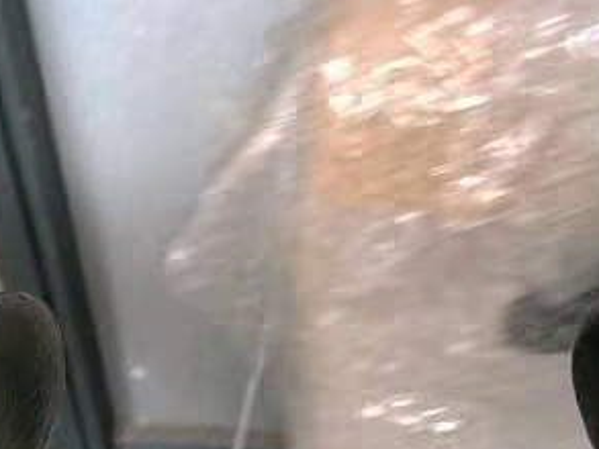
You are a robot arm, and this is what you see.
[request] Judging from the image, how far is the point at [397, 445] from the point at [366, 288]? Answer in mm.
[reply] 50 millimeters
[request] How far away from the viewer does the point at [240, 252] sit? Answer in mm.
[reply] 238 millimeters
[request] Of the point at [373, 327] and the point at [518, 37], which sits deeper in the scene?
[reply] the point at [373, 327]
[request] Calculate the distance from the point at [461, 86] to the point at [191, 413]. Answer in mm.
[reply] 871 millimeters
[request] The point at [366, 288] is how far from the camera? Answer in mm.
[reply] 221 millimeters
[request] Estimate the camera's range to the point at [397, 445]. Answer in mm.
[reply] 236 millimeters
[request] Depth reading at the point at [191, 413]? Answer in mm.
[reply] 1008 millimeters
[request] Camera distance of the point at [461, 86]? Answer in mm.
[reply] 198 millimeters
